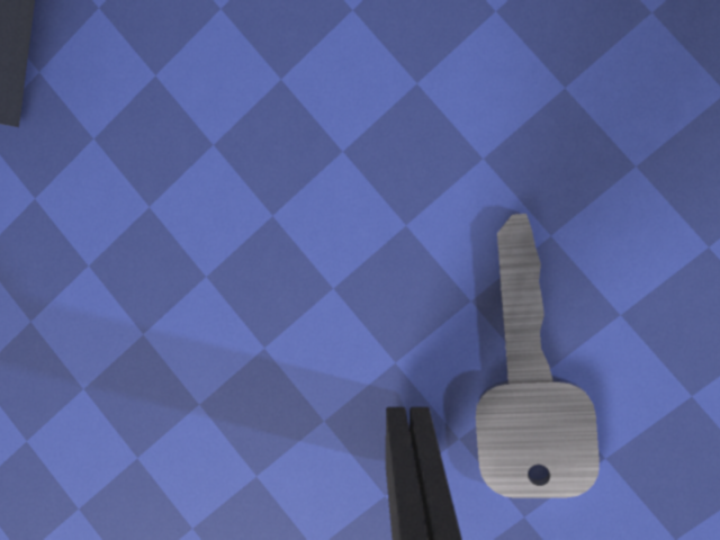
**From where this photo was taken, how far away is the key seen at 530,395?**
Approx. 4.7 inches.

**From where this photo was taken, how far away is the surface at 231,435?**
Approx. 5.2 inches.

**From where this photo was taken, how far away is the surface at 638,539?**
Approx. 4.7 inches.

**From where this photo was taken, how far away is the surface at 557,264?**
Approx. 4.7 inches.

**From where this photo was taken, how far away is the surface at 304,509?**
Approx. 5.2 inches.

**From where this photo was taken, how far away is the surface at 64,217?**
Approx. 5.4 inches.

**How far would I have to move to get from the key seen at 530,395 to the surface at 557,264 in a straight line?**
Approx. 0.9 inches.

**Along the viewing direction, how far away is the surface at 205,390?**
Approx. 5.2 inches.

